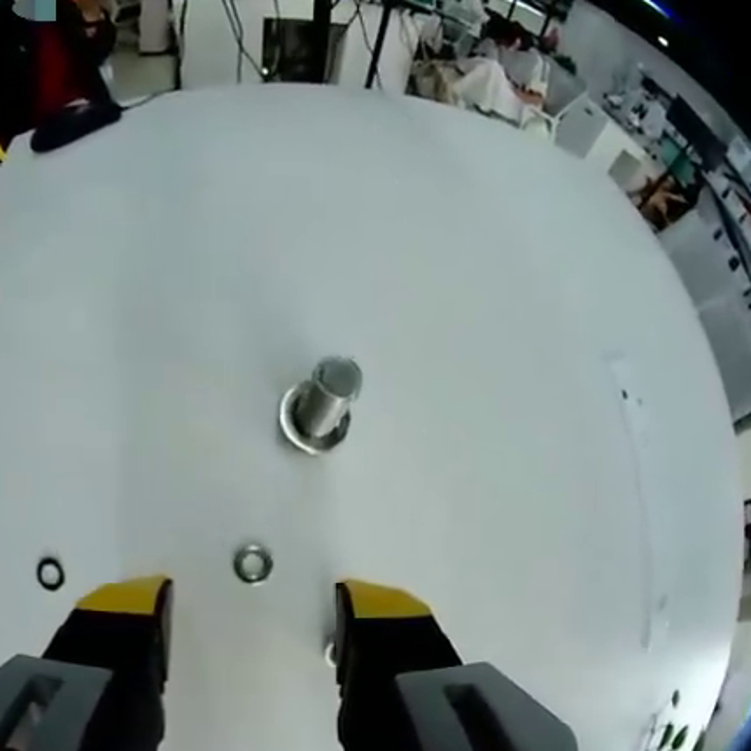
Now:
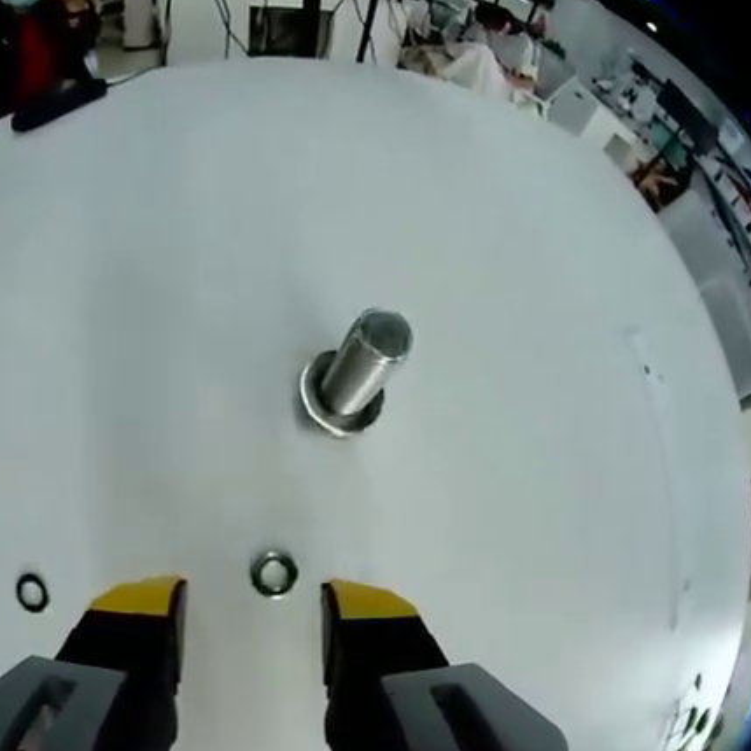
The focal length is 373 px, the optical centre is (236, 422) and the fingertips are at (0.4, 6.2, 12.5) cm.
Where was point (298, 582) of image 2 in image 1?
[273, 571]
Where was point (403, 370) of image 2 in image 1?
[361, 402]
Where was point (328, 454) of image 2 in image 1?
[301, 468]
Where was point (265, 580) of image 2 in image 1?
[245, 569]
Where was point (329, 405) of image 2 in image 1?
[303, 428]
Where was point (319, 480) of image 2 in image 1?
[294, 490]
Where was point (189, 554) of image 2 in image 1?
[183, 547]
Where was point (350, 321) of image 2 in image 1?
[315, 363]
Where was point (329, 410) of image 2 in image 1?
[303, 432]
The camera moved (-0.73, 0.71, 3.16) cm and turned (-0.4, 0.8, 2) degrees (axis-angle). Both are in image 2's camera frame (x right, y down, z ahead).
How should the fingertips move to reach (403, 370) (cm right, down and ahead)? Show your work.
In image 1: (361, 402)
Lens distortion: too large to triangulate
Depth by eye ≈ 16.5 cm
Right of the camera ≈ 8.0 cm
Down from the camera ≈ -2.5 cm
From the fingertips = (right, down, depth) − fingertips = (8.0, -2.5, 16.5) − (0.4, 6.2, 12.5) = (7.6, -8.7, 4.0) cm
Would the fingertips close on that exact spot? no
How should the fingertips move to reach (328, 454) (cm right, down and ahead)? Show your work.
In image 1: (301, 468)
Lens distortion: small
Without the rotation = (301, 468) rotated by (0.4, -0.8, -2) degrees = (297, 463)
Shift in x = 297 − 328 = -31 px
Pixels from centre = 297 − 236 = 61 px
Depth = (focal length × move right − pixels from centre × move ahead) ÷ shift = (373 × (-0.73) − 61 × 3.16) ÷ (-31) = (-272.29 − 192.76) ÷ (-31) = -465.05 ÷ (-31) = 15.0 cm
Right of the camera = (x − centre x) × depth ÷ focal length = (328 − 236) × 15.0 ÷ 373 = 3.7 cm
Down from the camera = (y − centre y) × depth ÷ focal length = (454 − 422) × 15.0 ÷ 373 = 1.3 cm
From the fingertips = (right, down, depth) − fingertips = (3.7, 1.3, 15.0) − (0.4, 6.2, 12.5) = (3.3, -4.9, 2.5) cm
Would the fingertips close on that exact spot? no
